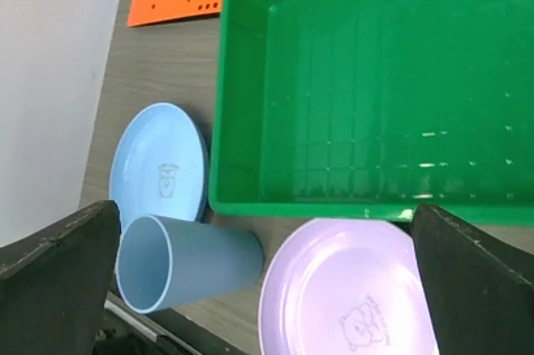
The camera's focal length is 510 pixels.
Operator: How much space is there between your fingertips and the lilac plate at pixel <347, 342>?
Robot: 33.8 centimeters in a straight line.
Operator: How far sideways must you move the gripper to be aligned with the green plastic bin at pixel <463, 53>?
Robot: That's 15.5 centimeters to the right.
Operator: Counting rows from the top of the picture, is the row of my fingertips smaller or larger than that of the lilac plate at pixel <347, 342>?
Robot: The row number is smaller for the fingertips.
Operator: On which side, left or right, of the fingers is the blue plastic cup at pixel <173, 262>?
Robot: Left, as far as I can tell.
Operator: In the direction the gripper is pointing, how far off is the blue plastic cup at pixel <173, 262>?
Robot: About 11.8 centimeters along the axis.
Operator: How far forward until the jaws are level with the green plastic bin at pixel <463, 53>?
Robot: 24.0 centimeters.
